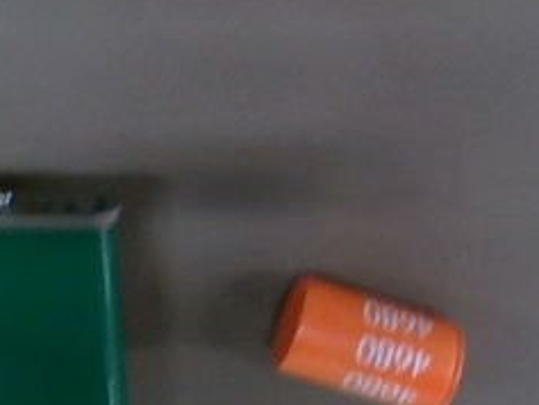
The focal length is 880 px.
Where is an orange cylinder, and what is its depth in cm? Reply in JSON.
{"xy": [349, 340], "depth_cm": 40.1}
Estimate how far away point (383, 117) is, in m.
0.403
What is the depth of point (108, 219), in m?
0.356
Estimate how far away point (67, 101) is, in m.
0.403
